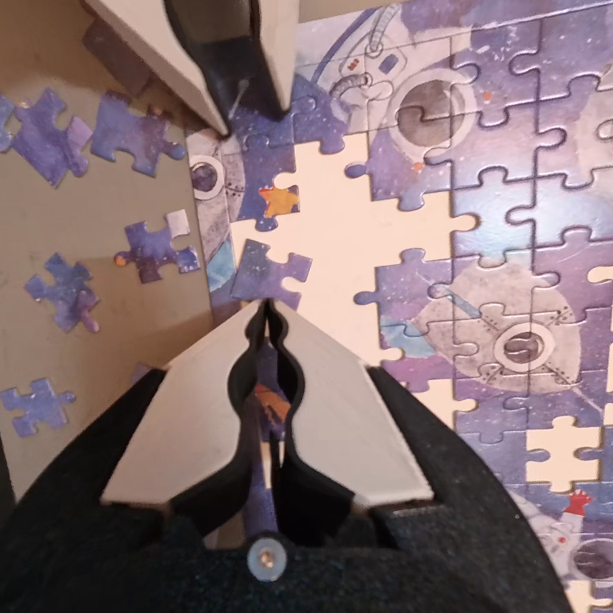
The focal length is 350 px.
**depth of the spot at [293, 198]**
About 15.6cm.

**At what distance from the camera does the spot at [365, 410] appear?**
About 8.2cm.

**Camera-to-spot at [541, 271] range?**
About 15.9cm.

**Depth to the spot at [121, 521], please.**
About 5.4cm.

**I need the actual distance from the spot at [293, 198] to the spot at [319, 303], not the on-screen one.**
About 4.7cm.

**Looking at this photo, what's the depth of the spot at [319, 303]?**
About 16.2cm.

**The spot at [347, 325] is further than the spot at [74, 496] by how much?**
About 10.7cm.

